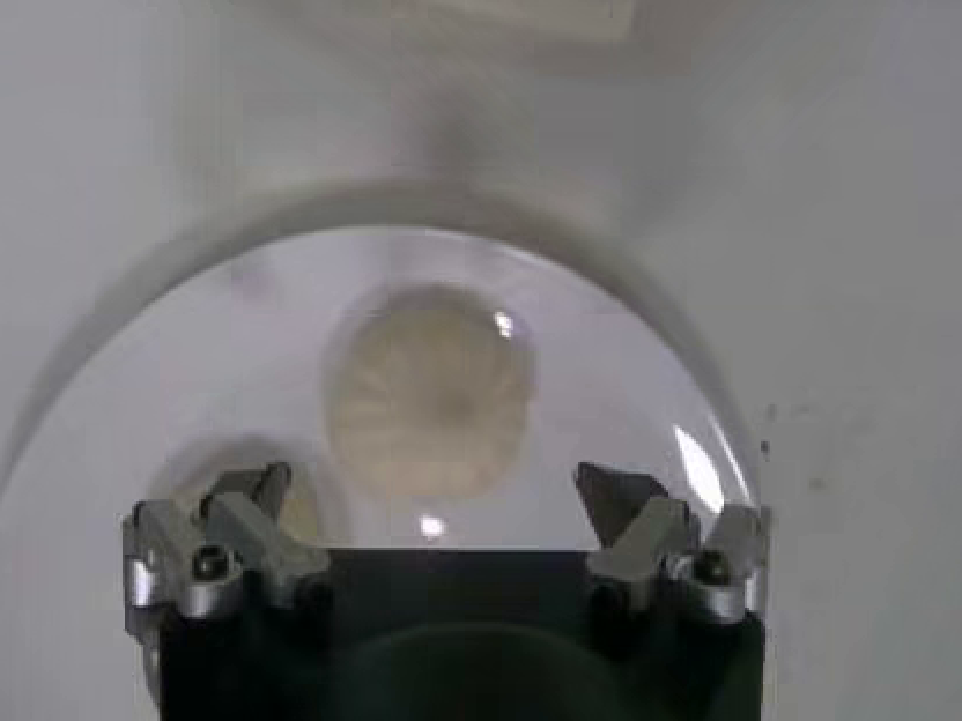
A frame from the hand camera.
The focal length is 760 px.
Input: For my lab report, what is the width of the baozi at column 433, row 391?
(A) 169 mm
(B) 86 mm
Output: (B) 86 mm
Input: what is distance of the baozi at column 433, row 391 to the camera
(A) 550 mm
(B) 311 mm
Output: (B) 311 mm
